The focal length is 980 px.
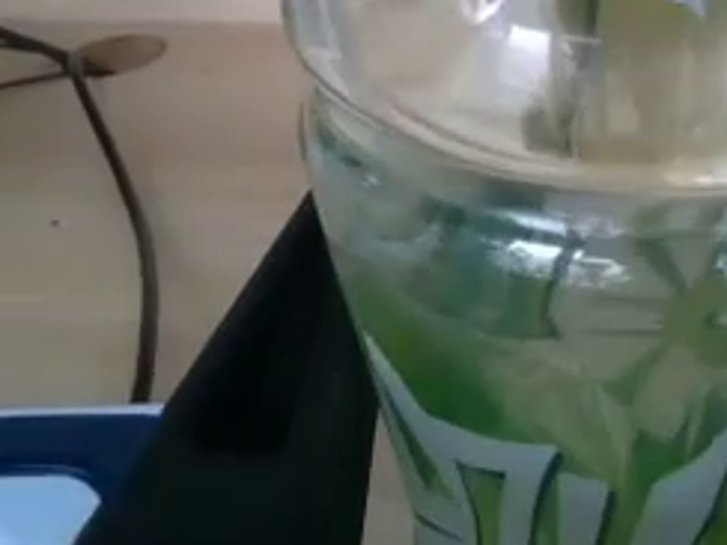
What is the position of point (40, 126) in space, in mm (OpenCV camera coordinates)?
(-138, -66, 464)

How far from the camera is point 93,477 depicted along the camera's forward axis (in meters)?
0.190

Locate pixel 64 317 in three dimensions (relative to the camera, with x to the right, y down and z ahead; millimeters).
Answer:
(-95, 14, 350)

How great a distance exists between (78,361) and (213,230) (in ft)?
0.241

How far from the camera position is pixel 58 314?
35.1 centimetres

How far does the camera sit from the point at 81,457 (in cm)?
19.4

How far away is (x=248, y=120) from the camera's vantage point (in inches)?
17.44

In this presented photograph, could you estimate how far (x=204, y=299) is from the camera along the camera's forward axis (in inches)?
13.72

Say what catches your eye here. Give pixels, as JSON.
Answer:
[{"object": "bottle", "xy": [659, 224]}]

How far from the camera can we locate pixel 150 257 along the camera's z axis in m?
0.369

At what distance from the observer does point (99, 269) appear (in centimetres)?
36.9

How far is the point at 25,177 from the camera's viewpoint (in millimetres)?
430
